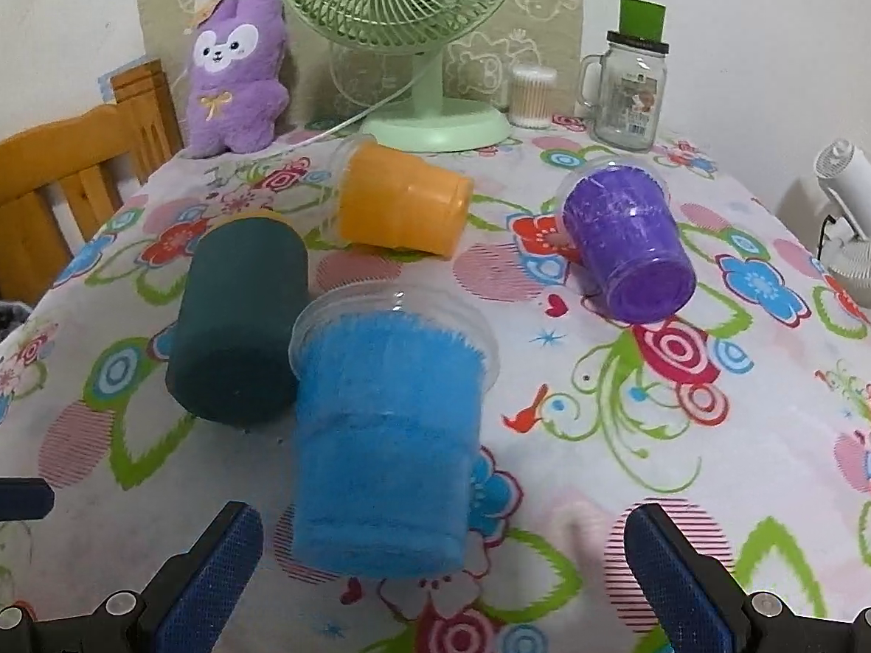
How far away does the purple cup near [612, 206] sit from the point where this was shot?
Answer: ~22.0 cm
How far away does the orange cup near [399, 200] sit from the point where this was shot?
Answer: ~24.5 cm
How far away does the blue cup near [394, 369] sit from the point where this was shot?
Answer: ~13.0 cm
How wide is the blue cup near [394, 369] where the fingers would close on it?
Answer: ~5.7 cm
I'd like the real length of the blue cup near [394, 369], please.
Answer: ~9.0 cm
